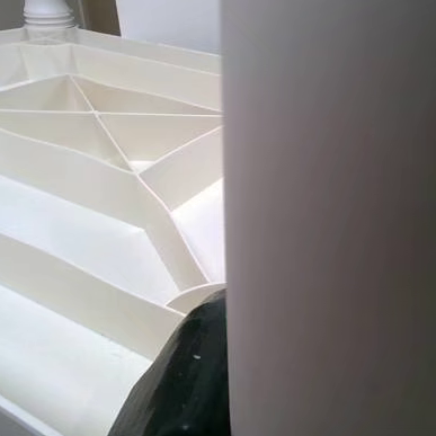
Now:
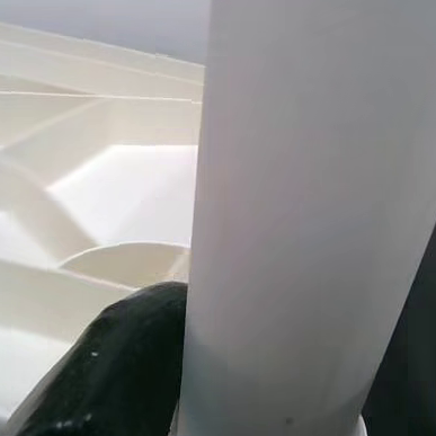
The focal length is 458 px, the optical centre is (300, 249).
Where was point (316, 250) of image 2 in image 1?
out of view
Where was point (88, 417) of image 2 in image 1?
on the gripper
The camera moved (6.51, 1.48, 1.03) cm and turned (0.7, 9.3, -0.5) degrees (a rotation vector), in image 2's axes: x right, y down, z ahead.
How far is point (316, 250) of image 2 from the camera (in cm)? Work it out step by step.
Match in image 1: out of view, so can't triangulate
Depth by eye: about 6.3 cm
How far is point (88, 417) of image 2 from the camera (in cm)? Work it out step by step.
Match in image 1: it moves with the camera, so can't triangulate
Depth by eye: about 5.7 cm
